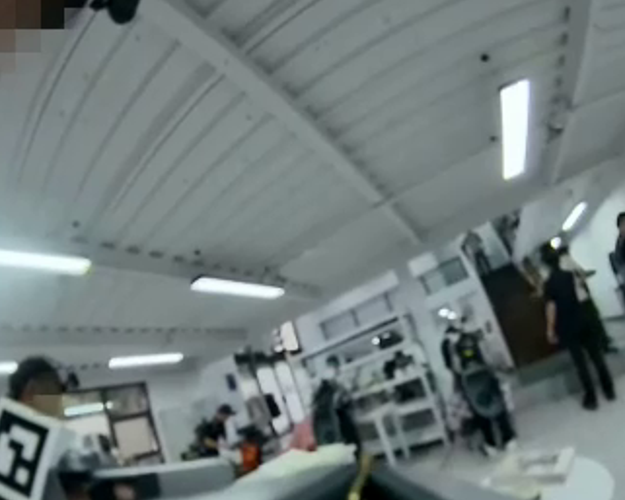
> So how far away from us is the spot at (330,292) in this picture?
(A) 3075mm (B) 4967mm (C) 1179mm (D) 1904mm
B
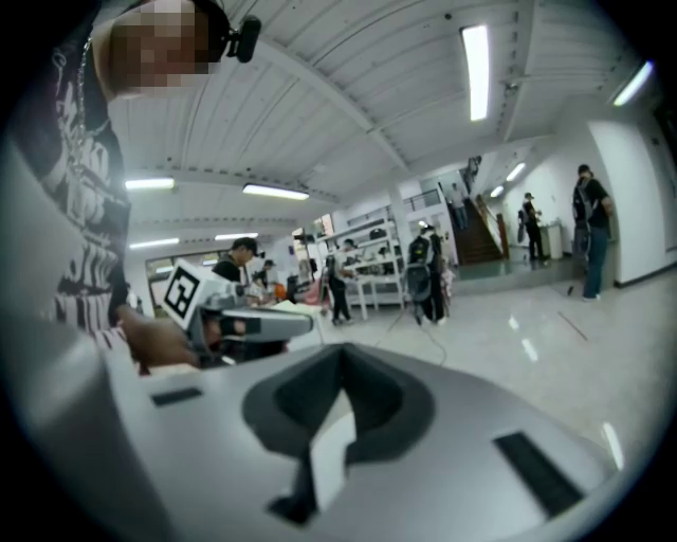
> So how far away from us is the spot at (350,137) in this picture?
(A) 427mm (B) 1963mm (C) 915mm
B
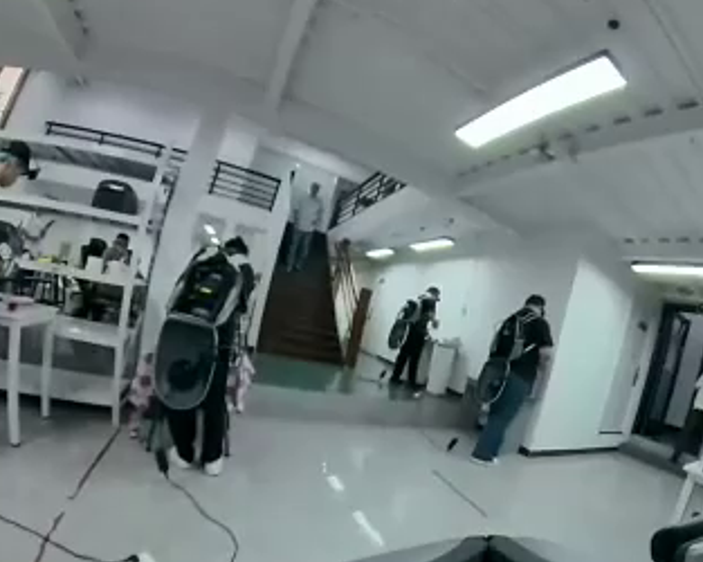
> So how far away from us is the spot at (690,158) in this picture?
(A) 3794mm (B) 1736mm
B
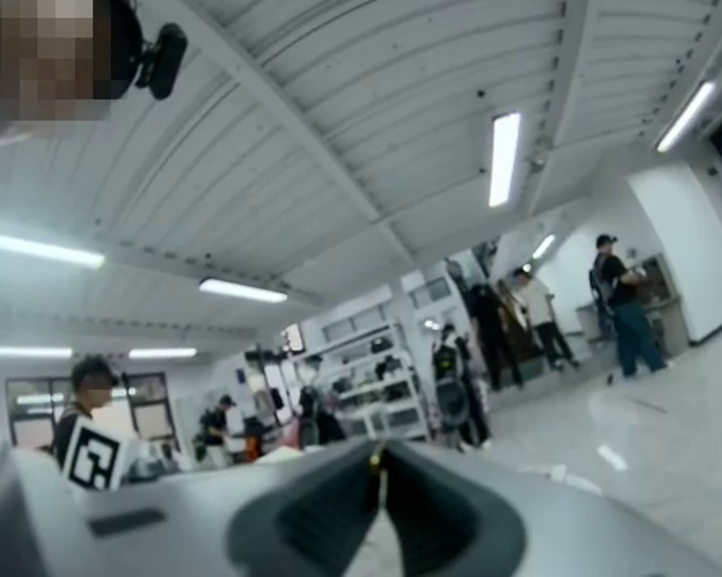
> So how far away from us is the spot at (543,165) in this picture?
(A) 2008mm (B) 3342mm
A
